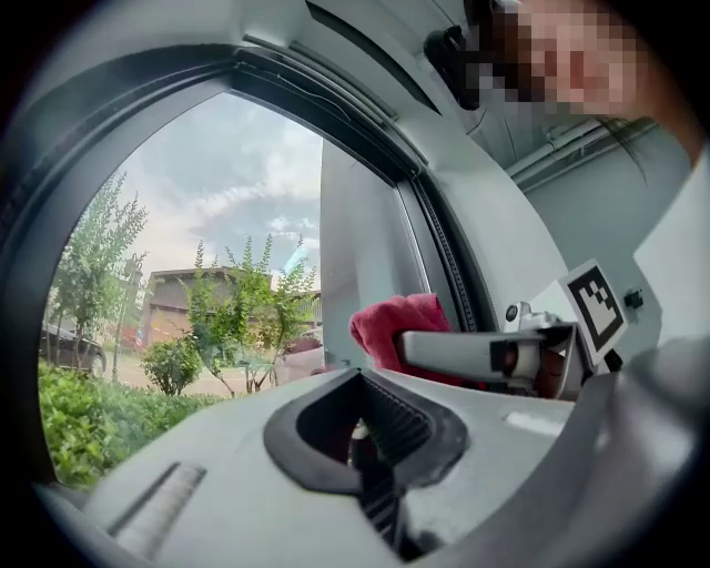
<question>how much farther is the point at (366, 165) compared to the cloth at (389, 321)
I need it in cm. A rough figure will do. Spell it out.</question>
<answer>Forty-two centimetres</answer>
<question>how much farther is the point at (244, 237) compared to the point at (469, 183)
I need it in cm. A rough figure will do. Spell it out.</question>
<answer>One hundred forty-five centimetres</answer>
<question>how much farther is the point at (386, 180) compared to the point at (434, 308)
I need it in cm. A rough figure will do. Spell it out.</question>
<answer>Forty-seven centimetres</answer>
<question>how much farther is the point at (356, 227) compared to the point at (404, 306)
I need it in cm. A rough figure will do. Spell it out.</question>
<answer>Seventy-nine centimetres</answer>
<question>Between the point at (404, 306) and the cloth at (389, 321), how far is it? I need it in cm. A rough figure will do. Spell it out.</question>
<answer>Two centimetres</answer>
